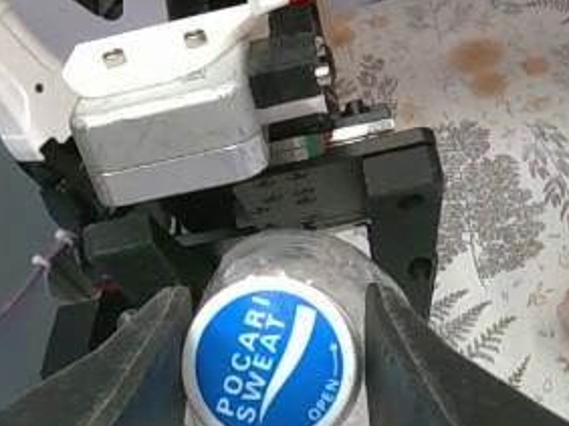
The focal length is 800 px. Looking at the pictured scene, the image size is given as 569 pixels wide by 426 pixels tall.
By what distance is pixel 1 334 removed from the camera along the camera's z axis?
660 millimetres

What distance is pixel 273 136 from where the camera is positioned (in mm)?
230

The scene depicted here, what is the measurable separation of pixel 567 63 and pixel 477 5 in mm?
123

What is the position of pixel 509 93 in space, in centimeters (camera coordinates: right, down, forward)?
(17.5, -9.3, 61.6)

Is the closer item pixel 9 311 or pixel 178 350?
pixel 178 350

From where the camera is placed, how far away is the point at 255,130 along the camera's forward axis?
182 mm

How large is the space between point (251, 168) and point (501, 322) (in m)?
0.348

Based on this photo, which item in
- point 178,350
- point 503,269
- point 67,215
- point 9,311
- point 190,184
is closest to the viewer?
point 178,350

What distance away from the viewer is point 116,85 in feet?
0.593

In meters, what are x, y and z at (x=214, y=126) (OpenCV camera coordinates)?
(-0.016, -0.019, 0.176)

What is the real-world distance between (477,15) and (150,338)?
64.1cm

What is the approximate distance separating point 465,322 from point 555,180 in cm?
12.5

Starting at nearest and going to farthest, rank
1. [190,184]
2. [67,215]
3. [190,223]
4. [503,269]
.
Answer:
1. [190,184]
2. [190,223]
3. [503,269]
4. [67,215]

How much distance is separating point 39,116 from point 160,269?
307mm

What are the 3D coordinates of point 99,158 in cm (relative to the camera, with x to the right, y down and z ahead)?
(-4.2, -1.2, 17.9)

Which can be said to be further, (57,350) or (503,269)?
(57,350)

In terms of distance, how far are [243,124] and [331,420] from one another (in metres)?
0.075

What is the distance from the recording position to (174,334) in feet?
0.400

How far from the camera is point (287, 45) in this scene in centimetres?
18.0

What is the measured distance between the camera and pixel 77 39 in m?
0.887

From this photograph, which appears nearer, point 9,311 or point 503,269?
point 503,269

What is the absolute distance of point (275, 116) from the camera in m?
0.188

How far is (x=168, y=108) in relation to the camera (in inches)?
6.83
